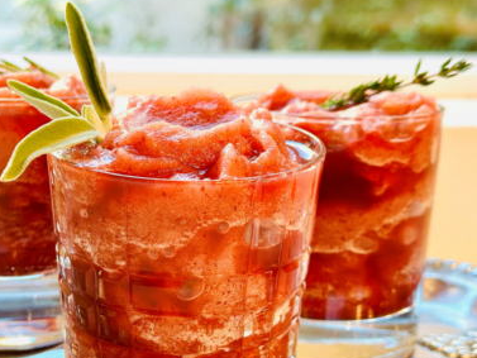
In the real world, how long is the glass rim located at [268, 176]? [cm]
8.7 centimetres
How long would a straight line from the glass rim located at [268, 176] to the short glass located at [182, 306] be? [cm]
4.7 centimetres
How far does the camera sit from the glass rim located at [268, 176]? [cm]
32.6 centimetres
